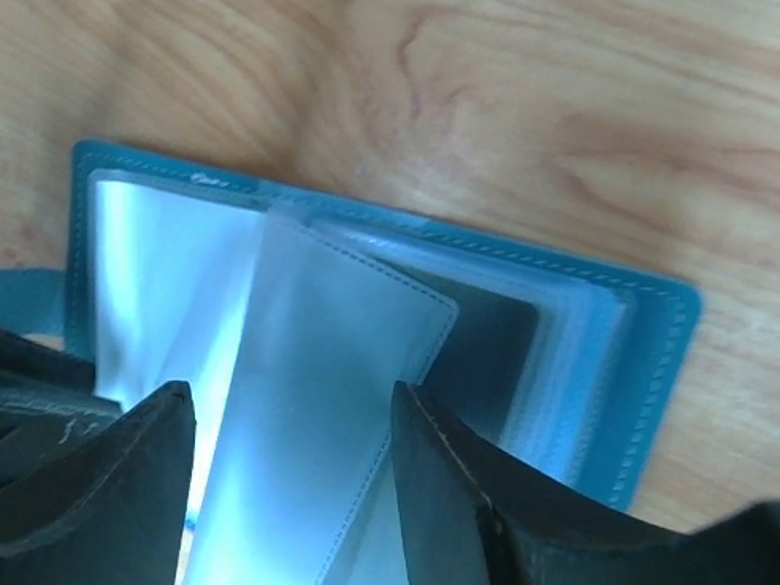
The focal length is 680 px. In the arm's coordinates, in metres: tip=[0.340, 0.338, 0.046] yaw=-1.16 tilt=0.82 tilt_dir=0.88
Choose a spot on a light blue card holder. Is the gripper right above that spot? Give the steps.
Light blue card holder: pixel (268, 290)
Going straight down, the gripper lands at: (289, 387)
Gap right in the image ≈ -0.005 m
Gap up in the image ≈ 0.022 m
Image right, in the arm's axes = (cos(yaw), sin(yaw)) = (cos(-1.16), sin(-1.16)) = (0.399, -0.917)
Image up, in the arm's axes = (-sin(yaw), cos(yaw)) = (0.917, 0.399)
Move = gap right × image right + gap up × image up = -0.005 × (0.399, -0.917) + 0.022 × (0.917, 0.399) = (0.018, 0.013) m
Target = tip + move = (0.340, 0.338) + (0.018, 0.013) = (0.358, 0.351) m
Distance to move = √(0.018² + 0.013²) = 0.022 m
Lined up (within 0.02 m)? 0.022 ≥ 0.02, so no
